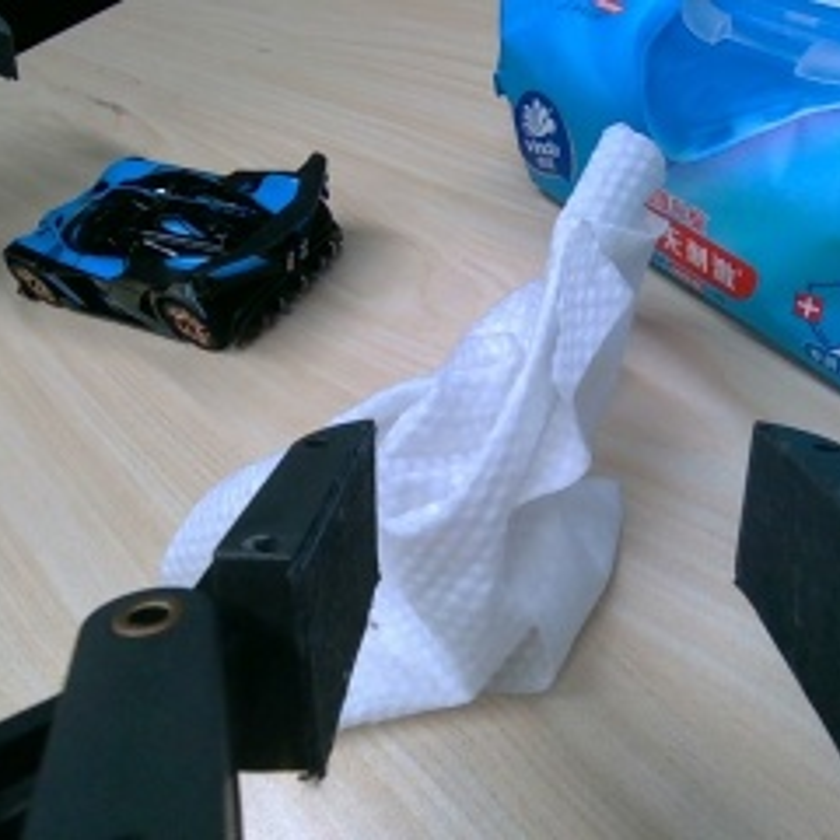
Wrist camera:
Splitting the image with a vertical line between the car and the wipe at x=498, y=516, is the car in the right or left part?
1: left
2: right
1
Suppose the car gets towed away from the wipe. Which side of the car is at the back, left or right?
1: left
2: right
2
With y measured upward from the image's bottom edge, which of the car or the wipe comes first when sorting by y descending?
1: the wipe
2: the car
2
